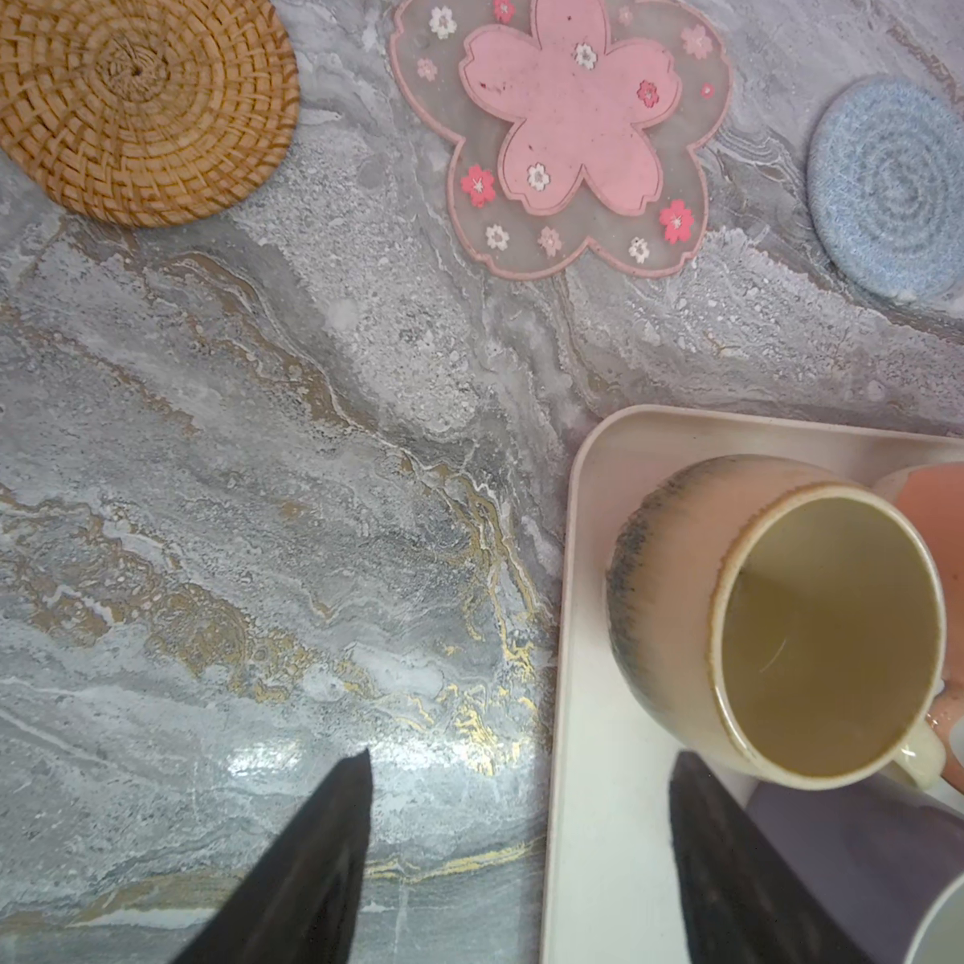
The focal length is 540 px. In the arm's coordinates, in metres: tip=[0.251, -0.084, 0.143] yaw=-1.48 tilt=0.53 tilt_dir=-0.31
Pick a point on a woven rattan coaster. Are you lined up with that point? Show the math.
Woven rattan coaster: pixel (133, 98)
Spot straight below the gripper: (441, 610)
Gap right in the image ≈ -0.113 m
Gap up in the image ≈ 0.181 m
Image right, in the arm's axes = (cos(yaw), sin(yaw)) = (cos(-1.48), sin(-1.48)) = (0.091, -0.996)
Image up, in the arm's axes = (-sin(yaw), cos(yaw)) = (0.996, 0.091)
Move = gap right × image right + gap up × image up = -0.113 × (0.091, -0.996) + 0.181 × (0.996, 0.091) = (0.170, 0.129) m
New position = tip + move = (0.251, -0.084) + (0.170, 0.129) = (0.421, 0.045) m
Distance to move = √(0.170² + 0.129²) = 0.213 m
Lined up (within 0.02 m)? 0.213 ≥ 0.02, so no
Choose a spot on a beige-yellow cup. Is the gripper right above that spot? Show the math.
Beige-yellow cup: pixel (776, 604)
Spot straight below the gripper: (441, 610)
Gap right in the image ≈ 0.133 m
Gap up in the image ≈ 0.003 m
Image right, in the arm's axes = (cos(yaw), sin(yaw)) = (cos(-1.48), sin(-1.48)) = (0.091, -0.996)
Image up, in the arm's axes = (-sin(yaw), cos(yaw)) = (0.996, 0.091)
Move = gap right × image right + gap up × image up = 0.133 × (0.091, -0.996) + 0.003 × (0.996, 0.091) = (0.015, -0.132) m
New position = tip + move = (0.251, -0.084) + (0.015, -0.132) = (0.266, -0.216) m
Distance to move = √(0.015² + (-0.132)²) = 0.133 m
Lined up (within 0.02 m)? 0.133 ≥ 0.02, so no
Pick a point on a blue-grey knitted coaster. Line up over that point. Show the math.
Blue-grey knitted coaster: pixel (893, 178)
Spot straight below the gripper: (441, 610)
Gap right in the image ≈ 0.223 m
Gap up in the image ≈ 0.193 m
Image right, in the arm's axes = (cos(yaw), sin(yaw)) = (cos(-1.48), sin(-1.48)) = (0.091, -0.996)
Image up, in the arm's axes = (-sin(yaw), cos(yaw)) = (0.996, 0.091)
Move = gap right × image right + gap up × image up = 0.223 × (0.091, -0.996) + 0.193 × (0.996, 0.091) = (0.213, -0.205) m
New position = tip + move = (0.251, -0.084) + (0.213, -0.205) = (0.464, -0.289) m
Distance to move = √(0.213² + (-0.205)²) = 0.296 m
Lined up before the move (within 0.02 m)? 0.296 ≥ 0.02, so no
